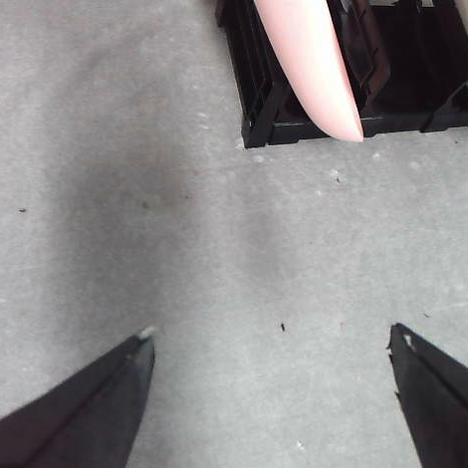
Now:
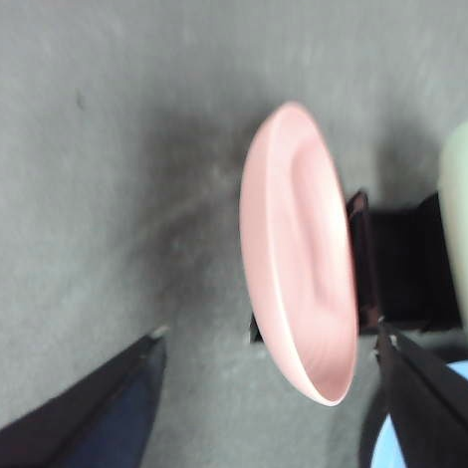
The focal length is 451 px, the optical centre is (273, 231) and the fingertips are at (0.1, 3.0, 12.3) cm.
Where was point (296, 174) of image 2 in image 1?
out of view
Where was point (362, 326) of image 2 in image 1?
[363, 108]
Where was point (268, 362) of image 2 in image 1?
[267, 167]
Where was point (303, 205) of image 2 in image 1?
out of view
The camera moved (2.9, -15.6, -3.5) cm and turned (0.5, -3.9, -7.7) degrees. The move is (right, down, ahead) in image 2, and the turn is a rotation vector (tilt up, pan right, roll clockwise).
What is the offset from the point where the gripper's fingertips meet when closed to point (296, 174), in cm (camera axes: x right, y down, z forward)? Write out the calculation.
In image 1: out of view, so can't triangulate
Estimated depth ≈ 37.2 cm
Right of the camera = (x - centre x) * depth / focal length = (296 - 273) * 37.2 / 451 = 1.9 cm
Down from the camera = (y - centre y) * depth / focal length = (174 - 231) * 37.2 / 451 = -4.7 cm
From the fingertips = (right, down, depth) - fingertips = (1.9, -4.7, 37.2) - (0.1, 3.0, 12.3) = (1.8, -7.7, 24.9) cm
Between the fingers? no
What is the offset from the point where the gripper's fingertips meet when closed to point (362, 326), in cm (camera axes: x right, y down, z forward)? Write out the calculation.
In image 1: (363, 108)
Lens distortion: small
Corrected for the turn = (363, 108) rotated by (-0.5, 3.9, 7.7) degrees = (411, 126)
Parallax in y = 126 - 326 = -200 px
Pixels from centre = 126 - 231 = -105 px
Depth = (focal length * move down - pixels from centre * move ahead) / parallax = (451 * (-15.6) - (-105) * (-3.5)) / (-200) = (-7035.6 - 367.5) / (-200) = -7403.1 / (-200) = 37.0 cm
Right of the camera = (x - centre x) * depth / focal length = (362 - 273) * 37.0 / 451 = 7.3 cm
Down from the camera = (y - centre y) * depth / focal length = (326 - 231) * 37.0 / 451 = 7.8 cm
From the fingertips = (right, down, depth) - fingertips = (7.3, 7.8, 37.0) - (0.1, 3.0, 12.3) = (7.2, 4.8, 24.7) cm
Between the fingers? no
